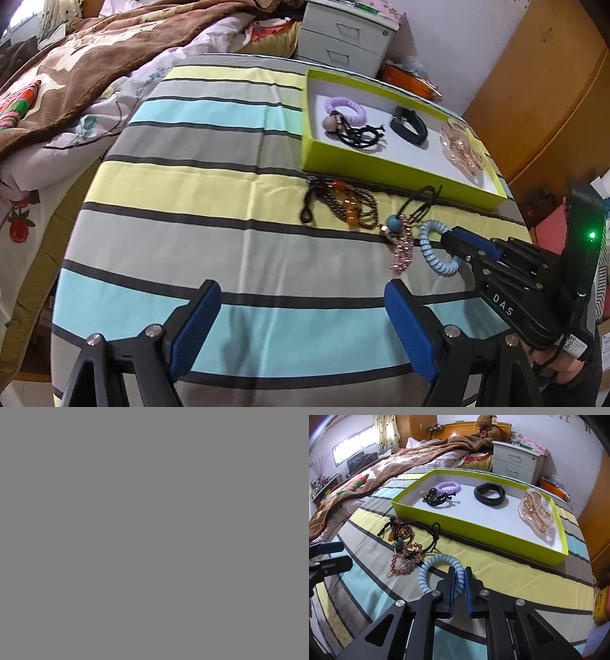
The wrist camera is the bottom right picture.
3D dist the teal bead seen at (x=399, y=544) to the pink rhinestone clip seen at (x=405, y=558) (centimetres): 2
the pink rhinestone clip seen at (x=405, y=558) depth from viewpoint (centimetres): 13
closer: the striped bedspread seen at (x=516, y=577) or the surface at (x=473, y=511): striped bedspread seen at (x=516, y=577)
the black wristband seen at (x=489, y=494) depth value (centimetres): 22
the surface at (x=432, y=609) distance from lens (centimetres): 6
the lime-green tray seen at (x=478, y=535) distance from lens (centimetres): 14
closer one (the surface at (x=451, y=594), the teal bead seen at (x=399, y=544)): surface at (x=451, y=594)
